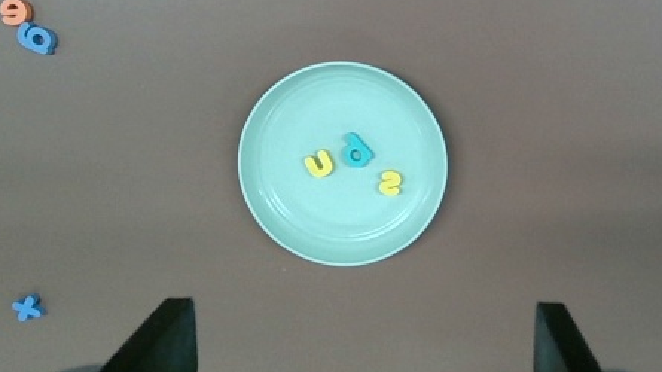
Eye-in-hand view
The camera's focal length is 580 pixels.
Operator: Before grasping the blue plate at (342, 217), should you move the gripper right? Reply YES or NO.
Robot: NO
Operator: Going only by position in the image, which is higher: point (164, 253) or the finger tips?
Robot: point (164, 253)
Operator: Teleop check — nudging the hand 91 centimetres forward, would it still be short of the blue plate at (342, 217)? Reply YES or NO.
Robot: NO
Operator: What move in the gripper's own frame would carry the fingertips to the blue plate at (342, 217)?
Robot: 5.1 centimetres to the left, 9.9 centimetres down, 40.1 centimetres forward
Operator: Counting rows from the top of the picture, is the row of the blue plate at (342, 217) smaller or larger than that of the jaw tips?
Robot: smaller
